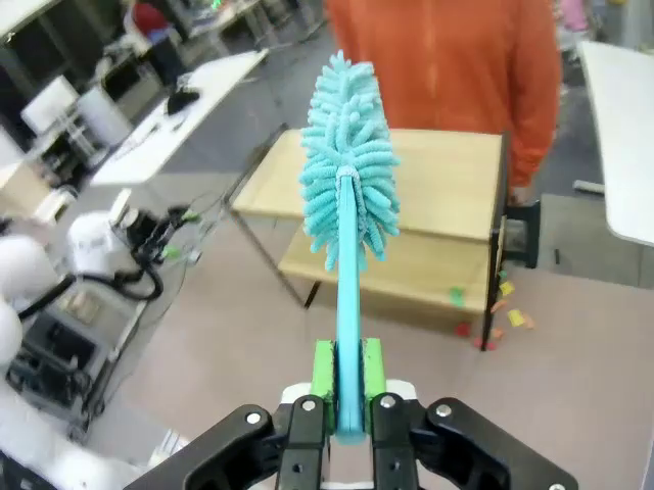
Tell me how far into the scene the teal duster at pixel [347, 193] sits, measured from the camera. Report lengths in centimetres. Roughly 19.7 centimetres.
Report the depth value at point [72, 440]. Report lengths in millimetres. Roughly 1675 millimetres.
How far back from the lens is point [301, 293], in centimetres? Roughly 85.8 centimetres.
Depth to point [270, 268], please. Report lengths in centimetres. Roughly 92.9 centimetres.
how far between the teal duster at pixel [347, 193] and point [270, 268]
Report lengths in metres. Roughly 0.750 metres.
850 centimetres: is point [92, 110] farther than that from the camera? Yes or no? No.
